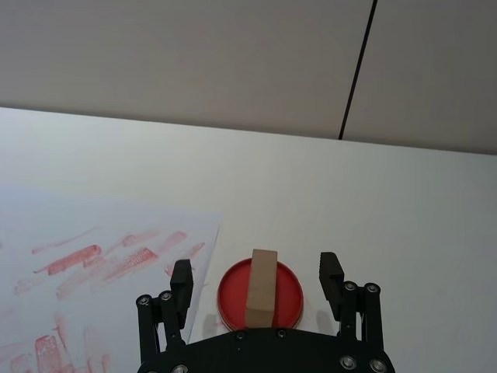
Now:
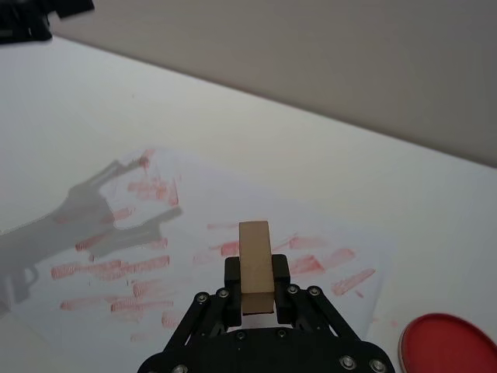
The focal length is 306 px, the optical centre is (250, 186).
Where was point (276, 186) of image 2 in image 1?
[103, 195]
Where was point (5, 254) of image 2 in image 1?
out of view
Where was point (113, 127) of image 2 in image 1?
out of view
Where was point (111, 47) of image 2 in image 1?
out of view
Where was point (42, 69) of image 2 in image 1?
out of view
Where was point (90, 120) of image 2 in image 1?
out of view
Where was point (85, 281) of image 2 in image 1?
out of view
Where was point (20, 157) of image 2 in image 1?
out of view
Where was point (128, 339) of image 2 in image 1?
out of view
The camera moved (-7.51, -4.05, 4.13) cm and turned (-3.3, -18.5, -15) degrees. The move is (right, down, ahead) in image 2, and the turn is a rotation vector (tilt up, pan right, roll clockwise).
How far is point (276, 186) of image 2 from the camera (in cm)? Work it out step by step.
Same point in image 1: (103, 195)
Lens distortion: small
With the camera's turn undone = (103, 195) rotated by (3.3, 18.5, 15) degrees = (215, 155)
Shift in x = 215 − 276 = -61 px
Pixels from centre = 215 − 250 = -35 px
Depth = (focal length × move right − pixels from centre × move ahead) / shift = (306 × (-7.51) − (-35) × 4.13) / (-61) = (-2298.06 − (-144.55)) / (-61) = -2153.51 / (-61) = 35.3 cm
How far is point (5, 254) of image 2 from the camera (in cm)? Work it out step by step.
Same point in image 1: out of view, so can't triangulate
Depth by eye ≈ 30.0 cm
